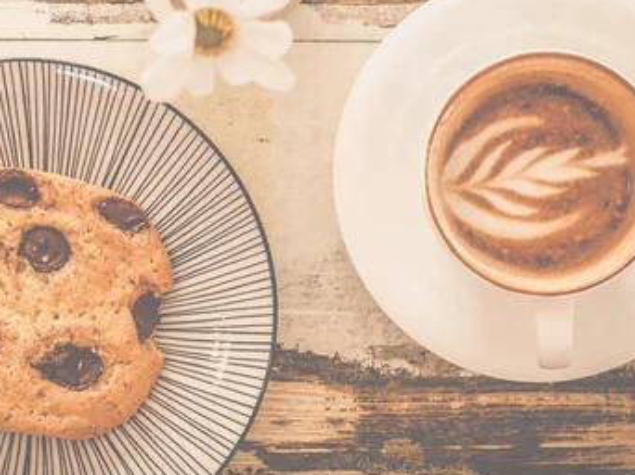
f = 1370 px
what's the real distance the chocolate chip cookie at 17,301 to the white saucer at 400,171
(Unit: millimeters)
roughly 149 mm

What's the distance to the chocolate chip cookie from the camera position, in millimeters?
roughly 507 mm

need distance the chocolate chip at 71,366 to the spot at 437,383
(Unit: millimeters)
roughly 143 mm

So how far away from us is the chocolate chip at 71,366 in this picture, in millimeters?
roughly 507 mm

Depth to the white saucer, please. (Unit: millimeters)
roughly 490 mm

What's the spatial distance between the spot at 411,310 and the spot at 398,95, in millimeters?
roughly 77 mm

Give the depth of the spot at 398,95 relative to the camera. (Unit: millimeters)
roughly 487 mm

